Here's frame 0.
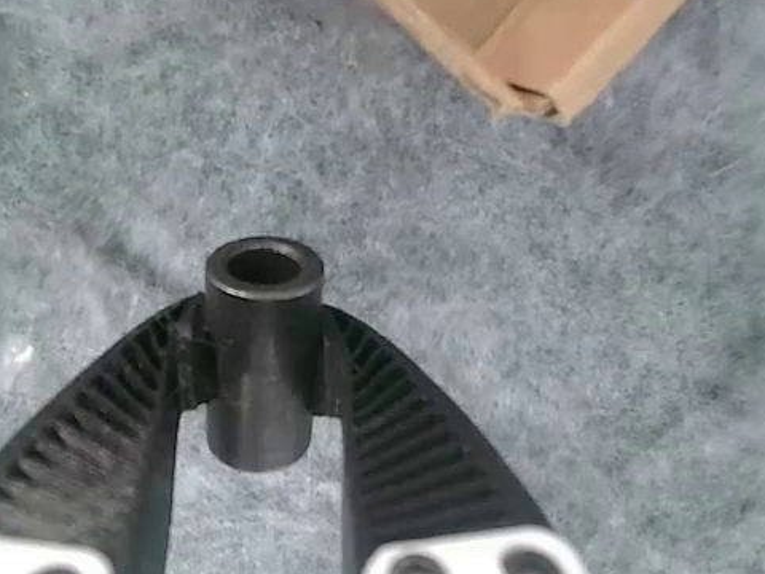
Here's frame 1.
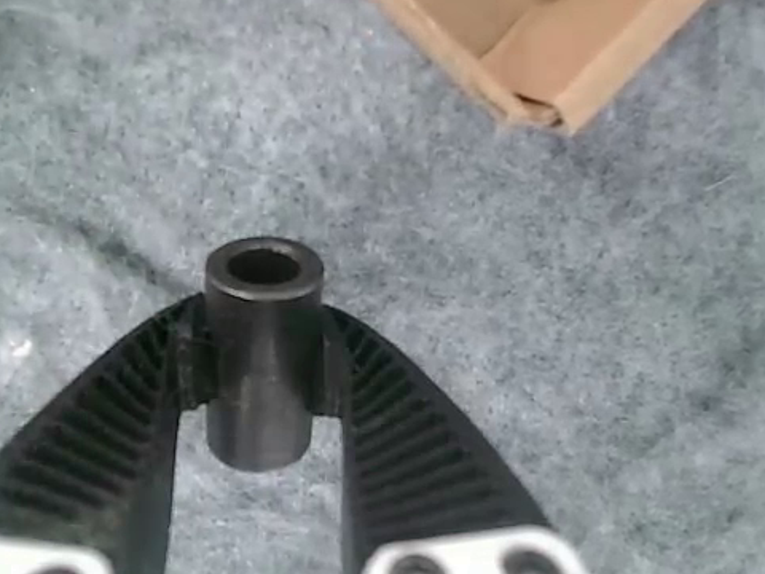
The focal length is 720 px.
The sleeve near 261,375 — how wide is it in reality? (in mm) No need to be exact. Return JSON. {"value_mm": 27}
